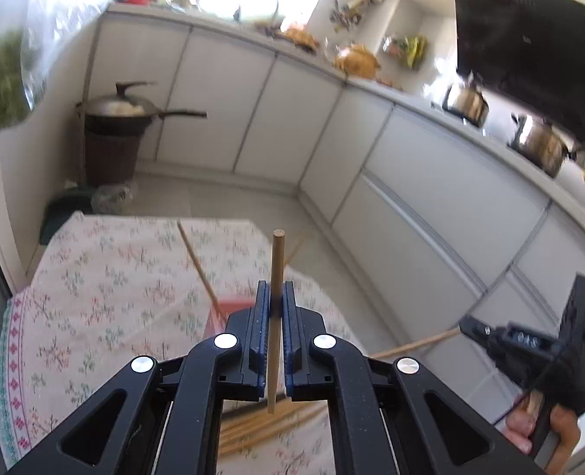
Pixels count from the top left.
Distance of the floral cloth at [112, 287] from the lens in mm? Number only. 364
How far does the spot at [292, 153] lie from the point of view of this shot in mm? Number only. 1377
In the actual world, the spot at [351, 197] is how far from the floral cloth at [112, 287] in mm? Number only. 1007
